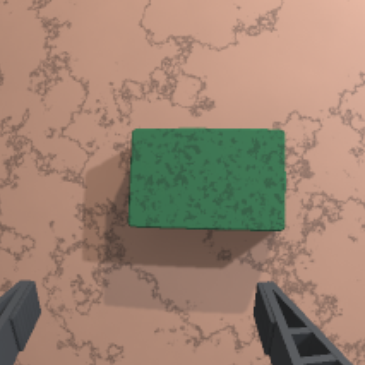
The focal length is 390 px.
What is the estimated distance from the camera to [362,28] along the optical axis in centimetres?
24.4

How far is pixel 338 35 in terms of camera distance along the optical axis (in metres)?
0.246

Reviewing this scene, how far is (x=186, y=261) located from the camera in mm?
240

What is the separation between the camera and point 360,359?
8.59 inches

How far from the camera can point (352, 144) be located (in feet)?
0.774

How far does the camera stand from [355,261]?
22.7 centimetres

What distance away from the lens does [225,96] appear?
0.819ft

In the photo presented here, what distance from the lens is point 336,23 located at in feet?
0.809

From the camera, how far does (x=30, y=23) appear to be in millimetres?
276

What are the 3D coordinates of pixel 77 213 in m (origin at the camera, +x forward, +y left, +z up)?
(0.252, 0.070, -0.021)
